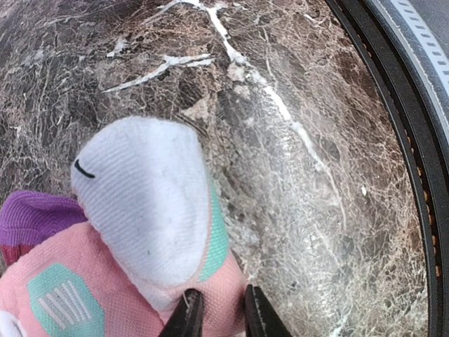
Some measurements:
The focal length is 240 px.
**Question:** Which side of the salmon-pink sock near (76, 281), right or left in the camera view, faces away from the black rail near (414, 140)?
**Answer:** left

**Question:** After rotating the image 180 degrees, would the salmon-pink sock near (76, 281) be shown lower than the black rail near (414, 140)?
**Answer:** no

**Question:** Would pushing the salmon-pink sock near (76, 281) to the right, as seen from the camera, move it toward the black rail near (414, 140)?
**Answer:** yes

